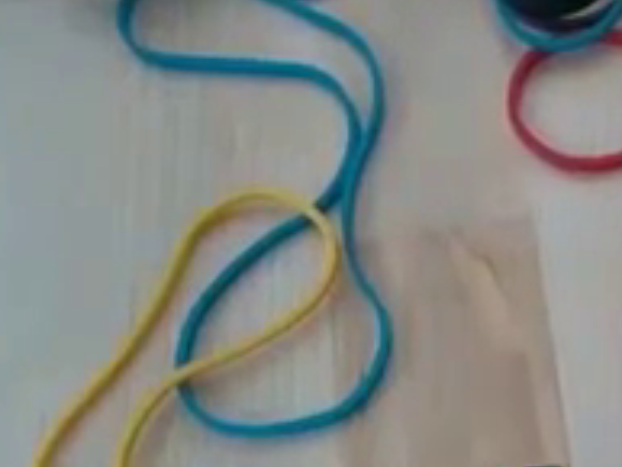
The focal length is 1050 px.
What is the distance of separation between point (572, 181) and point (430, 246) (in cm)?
3.2

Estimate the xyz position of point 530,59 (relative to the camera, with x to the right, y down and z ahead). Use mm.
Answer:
(48, -38, 227)

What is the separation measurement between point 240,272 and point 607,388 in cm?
8.0

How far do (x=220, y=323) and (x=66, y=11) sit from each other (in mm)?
93

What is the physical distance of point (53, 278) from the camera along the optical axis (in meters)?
0.24

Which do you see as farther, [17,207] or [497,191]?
[17,207]

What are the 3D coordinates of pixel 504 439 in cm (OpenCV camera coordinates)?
(3.6, 3.9, 19.2)

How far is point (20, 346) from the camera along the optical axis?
0.765 ft

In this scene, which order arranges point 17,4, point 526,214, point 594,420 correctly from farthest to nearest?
point 17,4 > point 526,214 > point 594,420

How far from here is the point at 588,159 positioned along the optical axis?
21.2 cm

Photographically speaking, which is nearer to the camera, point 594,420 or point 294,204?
point 594,420

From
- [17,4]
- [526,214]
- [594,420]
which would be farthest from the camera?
[17,4]

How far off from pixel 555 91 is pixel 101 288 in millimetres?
103

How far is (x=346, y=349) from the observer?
0.690ft

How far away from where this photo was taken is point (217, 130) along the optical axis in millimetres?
243

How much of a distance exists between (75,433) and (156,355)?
21 mm

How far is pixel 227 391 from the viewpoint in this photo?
21.4 cm

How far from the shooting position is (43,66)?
0.27 m

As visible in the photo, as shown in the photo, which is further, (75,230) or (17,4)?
(17,4)

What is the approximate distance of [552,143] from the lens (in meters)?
0.22

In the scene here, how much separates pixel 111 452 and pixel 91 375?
0.02 meters

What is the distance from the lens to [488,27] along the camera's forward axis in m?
0.23

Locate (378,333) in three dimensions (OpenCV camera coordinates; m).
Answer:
(0.014, 0.020, 0.209)
